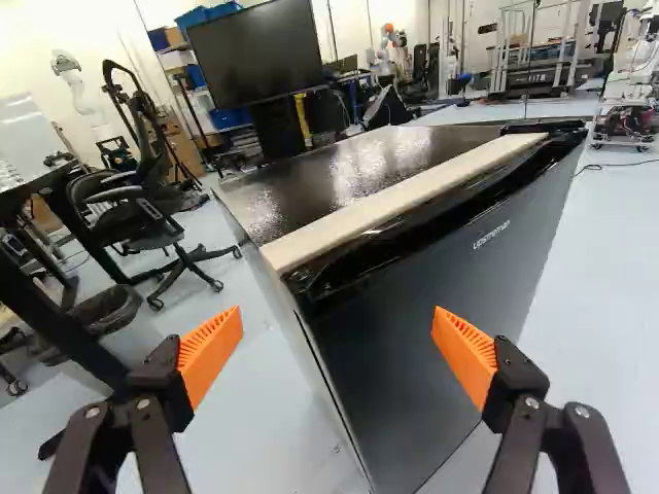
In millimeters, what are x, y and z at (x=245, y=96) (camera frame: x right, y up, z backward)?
(-1284, 2187, -3301)

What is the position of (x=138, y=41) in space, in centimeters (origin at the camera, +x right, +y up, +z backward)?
(-296.1, 316.9, -345.2)

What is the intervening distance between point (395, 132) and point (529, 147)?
11.48 inches

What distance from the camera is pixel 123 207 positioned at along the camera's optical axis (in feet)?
4.312

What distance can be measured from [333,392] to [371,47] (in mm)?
8183

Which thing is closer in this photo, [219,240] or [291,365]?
[291,365]

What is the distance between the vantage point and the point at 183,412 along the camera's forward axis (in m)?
0.115

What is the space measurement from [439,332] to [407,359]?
139mm

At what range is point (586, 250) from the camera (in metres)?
1.268

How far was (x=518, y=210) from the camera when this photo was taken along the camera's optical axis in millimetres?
302

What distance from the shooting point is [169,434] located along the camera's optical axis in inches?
3.55

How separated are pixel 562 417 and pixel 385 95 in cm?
567.9

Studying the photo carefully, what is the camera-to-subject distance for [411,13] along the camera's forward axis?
666.8cm

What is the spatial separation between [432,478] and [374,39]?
8.291 m

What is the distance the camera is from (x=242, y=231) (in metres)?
0.288

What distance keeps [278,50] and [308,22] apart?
1.564 ft

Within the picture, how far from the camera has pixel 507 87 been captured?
4995 mm

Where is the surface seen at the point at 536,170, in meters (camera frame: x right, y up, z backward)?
(0.250, 0.111, -0.309)

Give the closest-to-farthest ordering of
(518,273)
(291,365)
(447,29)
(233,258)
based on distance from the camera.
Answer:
(518,273)
(291,365)
(233,258)
(447,29)

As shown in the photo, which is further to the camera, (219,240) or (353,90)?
(353,90)

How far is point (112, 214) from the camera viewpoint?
4.317 ft

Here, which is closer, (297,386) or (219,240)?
(297,386)

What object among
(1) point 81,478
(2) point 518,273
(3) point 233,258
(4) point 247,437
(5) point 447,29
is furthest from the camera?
(5) point 447,29
